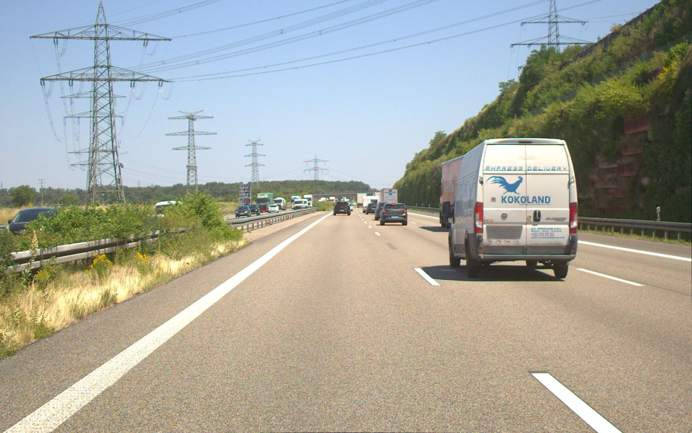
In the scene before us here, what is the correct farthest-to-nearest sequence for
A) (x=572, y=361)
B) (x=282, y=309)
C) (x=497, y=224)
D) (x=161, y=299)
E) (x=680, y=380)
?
(x=497, y=224)
(x=161, y=299)
(x=282, y=309)
(x=572, y=361)
(x=680, y=380)

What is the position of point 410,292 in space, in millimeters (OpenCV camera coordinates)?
(1112, 1327, 20644)

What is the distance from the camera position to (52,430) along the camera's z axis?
26.4 ft

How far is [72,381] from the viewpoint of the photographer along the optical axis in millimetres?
10154

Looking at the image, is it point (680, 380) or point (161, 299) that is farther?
point (161, 299)

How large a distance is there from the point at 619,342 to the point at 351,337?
2.93 metres

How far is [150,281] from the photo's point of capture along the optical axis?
20.9 meters

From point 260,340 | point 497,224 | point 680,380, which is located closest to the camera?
point 680,380

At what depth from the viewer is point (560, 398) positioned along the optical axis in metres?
9.53

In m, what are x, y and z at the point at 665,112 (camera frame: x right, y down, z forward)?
(17.32, -5.33, 66.51)

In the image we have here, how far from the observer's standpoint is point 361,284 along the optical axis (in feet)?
73.1

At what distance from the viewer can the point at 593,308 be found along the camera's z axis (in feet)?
58.0

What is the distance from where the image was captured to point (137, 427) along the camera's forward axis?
814 cm

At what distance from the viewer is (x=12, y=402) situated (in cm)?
922

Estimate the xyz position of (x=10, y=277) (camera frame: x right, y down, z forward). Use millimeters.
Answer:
(-4596, 893, 17021)

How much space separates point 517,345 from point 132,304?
677 centimetres

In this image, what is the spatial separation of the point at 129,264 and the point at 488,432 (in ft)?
56.9

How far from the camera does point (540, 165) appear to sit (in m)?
22.5

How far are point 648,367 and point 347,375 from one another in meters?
2.86

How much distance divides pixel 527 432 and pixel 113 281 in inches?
523

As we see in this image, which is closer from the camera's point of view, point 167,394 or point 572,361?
point 167,394

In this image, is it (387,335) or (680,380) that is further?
(387,335)

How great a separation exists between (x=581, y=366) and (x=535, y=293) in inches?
350
